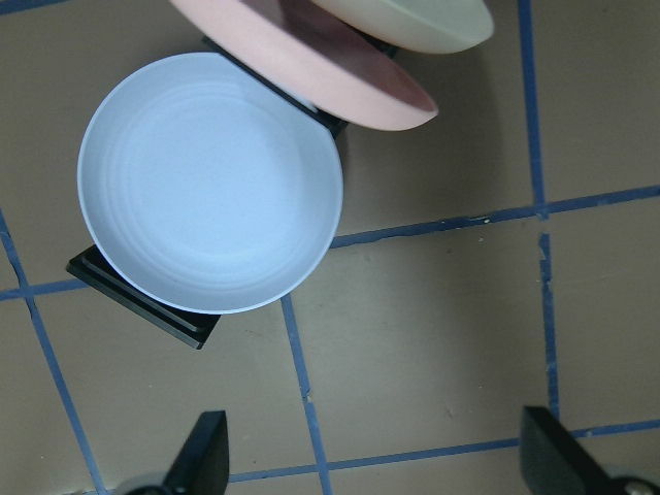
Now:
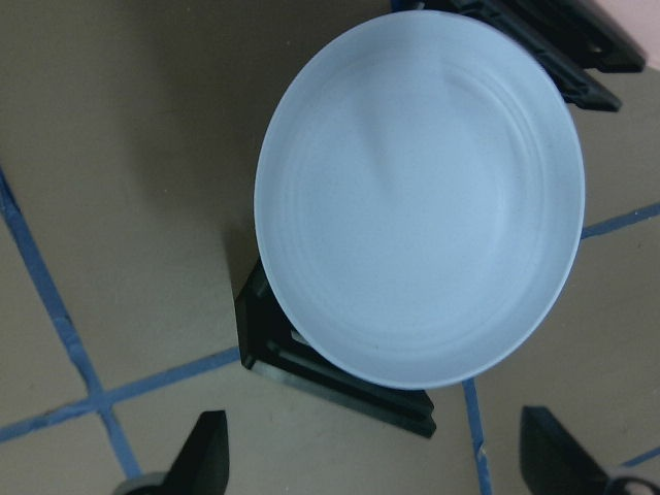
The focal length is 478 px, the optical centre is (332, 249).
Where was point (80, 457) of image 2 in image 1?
[14, 324]
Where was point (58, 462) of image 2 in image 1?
[1, 324]
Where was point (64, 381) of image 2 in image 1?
[6, 273]
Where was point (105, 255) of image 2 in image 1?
[30, 199]
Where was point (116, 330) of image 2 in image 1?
[35, 247]
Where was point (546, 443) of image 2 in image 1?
on the gripper
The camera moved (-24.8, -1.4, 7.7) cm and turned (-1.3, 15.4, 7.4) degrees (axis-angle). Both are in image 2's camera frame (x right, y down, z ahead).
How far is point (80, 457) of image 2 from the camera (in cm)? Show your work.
Match in image 1: (14, 324)
Lens distortion: small
Corrected for the turn = (14, 324) rotated by (1.3, -15.4, -7.4) degrees = (-199, 392)
Disparity in x = -199 - 80 = -279 px
Pixels from centre = -199 - 332 = -531 px
Depth = (focal length * move right - pixels from centre * move ahead) / disparity = (478 * (-24.8) - (-531) * 7.7) / (-279) = (-11854.4 - (-4088.7)) / (-279) = -7765.7 / (-279) = 27.8 cm
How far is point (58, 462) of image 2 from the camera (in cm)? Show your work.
Match in image 1: (1, 324)
Lens distortion: small
Corrected for the turn = (1, 324) rotated by (1.3, -15.4, -7.4) degrees = (-219, 395)
Disparity in x = -219 - 58 = -277 px
Pixels from centre = -219 - 332 = -551 px
Depth = (focal length * move right - pixels from centre * move ahead) / disparity = (478 * (-24.8) - (-551) * 7.7) / (-277) = (-11854.4 - (-4242.7)) / (-277) = -7611.7 / (-277) = 27.5 cm
